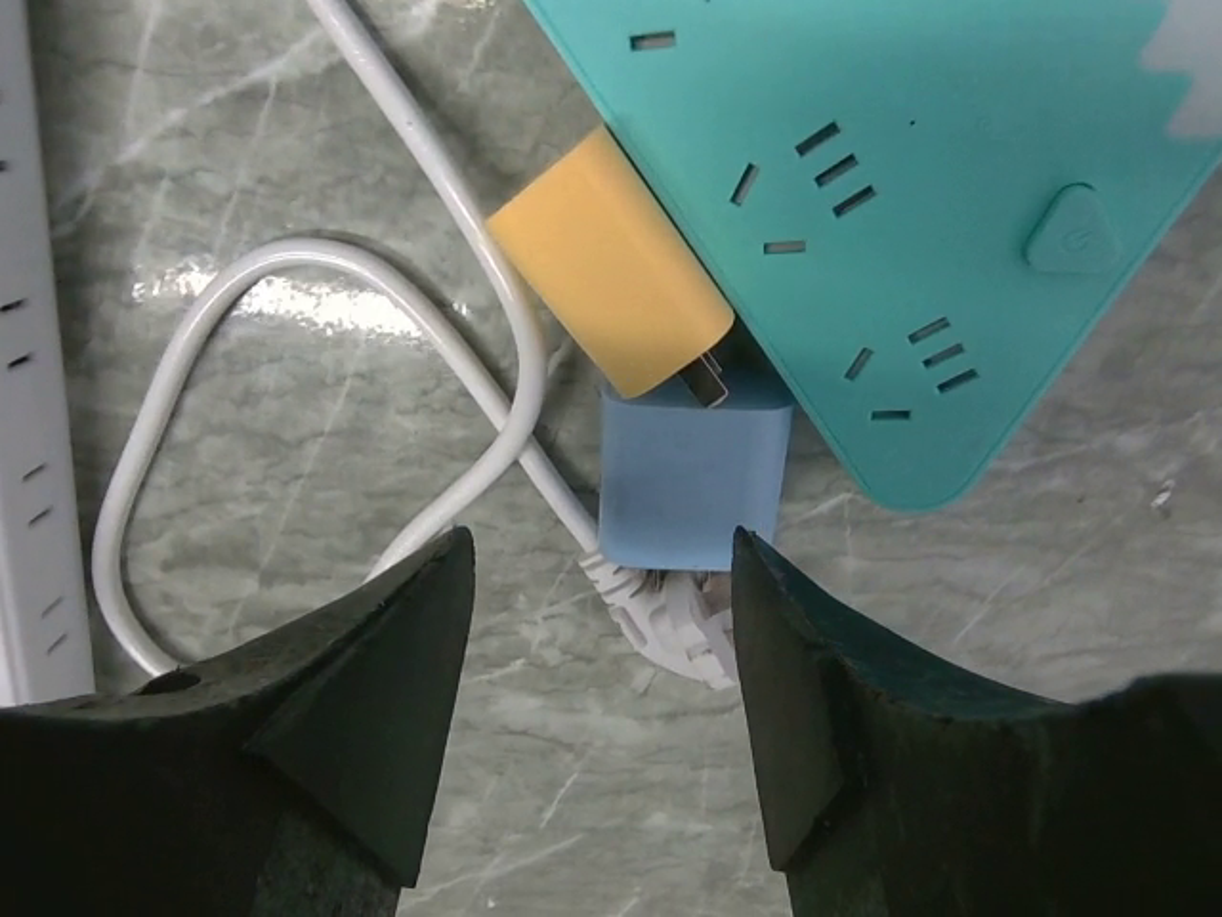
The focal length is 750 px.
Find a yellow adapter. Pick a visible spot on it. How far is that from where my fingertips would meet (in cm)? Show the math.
Where the fingertips would meet: at (598, 547), depth ≈ 14.9 cm
Yellow adapter: at (587, 234), depth ≈ 12.7 cm
Ahead = object depth − fingertip depth = 12.7 − 14.9 = -2.2 cm
Right of the fingertips ≈ -0.1 cm
Down from the fingertips ≈ -5.6 cm
Distance = √(ahead² + right² + down²) = √((-2.2)² + (-0.1)² + (-5.6)²) = 6.0 cm
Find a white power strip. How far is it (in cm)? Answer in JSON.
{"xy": [44, 629], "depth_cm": 19.9}
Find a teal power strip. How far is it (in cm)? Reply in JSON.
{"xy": [919, 190], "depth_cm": 12.9}
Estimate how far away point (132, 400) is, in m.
0.188
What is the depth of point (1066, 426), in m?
0.188
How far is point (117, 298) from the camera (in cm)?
17.6
